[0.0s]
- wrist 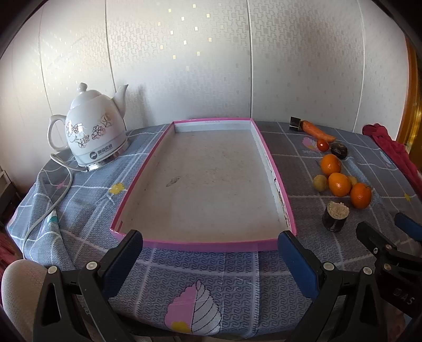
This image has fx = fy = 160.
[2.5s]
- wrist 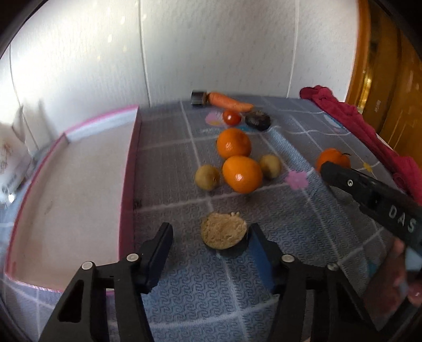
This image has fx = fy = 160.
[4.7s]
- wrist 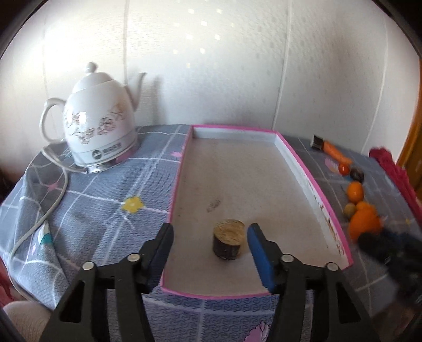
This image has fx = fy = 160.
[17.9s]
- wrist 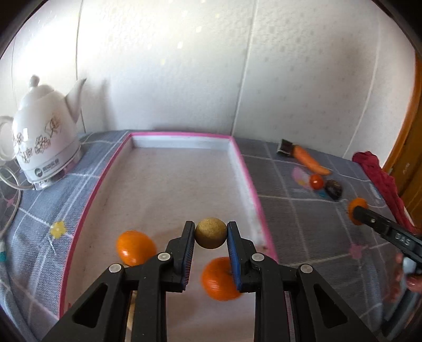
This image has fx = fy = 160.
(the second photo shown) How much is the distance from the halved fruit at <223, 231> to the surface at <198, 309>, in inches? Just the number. 2.4
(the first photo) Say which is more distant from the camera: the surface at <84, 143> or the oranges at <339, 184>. surface at <84, 143>
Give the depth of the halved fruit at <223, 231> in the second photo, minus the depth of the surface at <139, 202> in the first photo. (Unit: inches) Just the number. -3.9
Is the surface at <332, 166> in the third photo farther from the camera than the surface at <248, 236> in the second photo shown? yes
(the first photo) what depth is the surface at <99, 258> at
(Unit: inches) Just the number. 5.6
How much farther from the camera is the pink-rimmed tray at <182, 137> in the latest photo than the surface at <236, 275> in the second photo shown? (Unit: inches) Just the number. 6.7
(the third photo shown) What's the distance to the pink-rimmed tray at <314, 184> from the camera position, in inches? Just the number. 7.6
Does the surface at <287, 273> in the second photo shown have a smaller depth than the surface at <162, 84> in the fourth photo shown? yes
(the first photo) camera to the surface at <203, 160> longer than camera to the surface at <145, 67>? no
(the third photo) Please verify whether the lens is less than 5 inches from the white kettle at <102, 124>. no
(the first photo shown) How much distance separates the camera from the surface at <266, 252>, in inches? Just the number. 5.7
